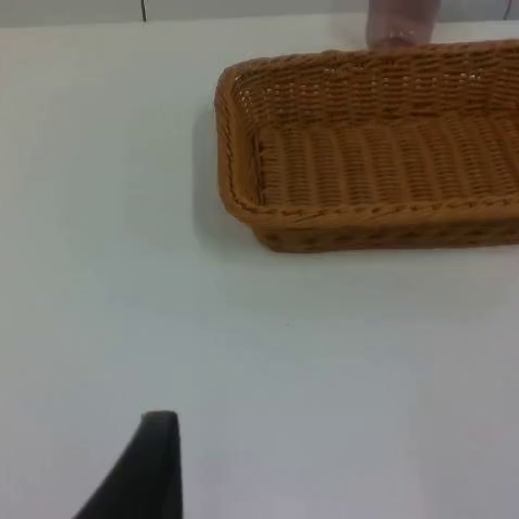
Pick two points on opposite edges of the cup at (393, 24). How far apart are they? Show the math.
Real size ≈ 6.5 cm
Edges: (367, 24), (434, 24)
Size in the image = 434 - 367 = 67 px
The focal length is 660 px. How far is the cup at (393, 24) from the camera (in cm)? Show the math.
Depth = focal length × real size / size in the image = 660 × 6.5 / 67 = 64.0 cm
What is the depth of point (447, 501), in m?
0.390
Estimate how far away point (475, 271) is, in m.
0.502
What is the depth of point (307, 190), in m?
0.563
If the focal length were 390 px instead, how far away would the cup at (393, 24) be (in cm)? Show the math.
Depth = focal length × real size / size in the image = 390 × 6.5 / 67 = 37.8 cm
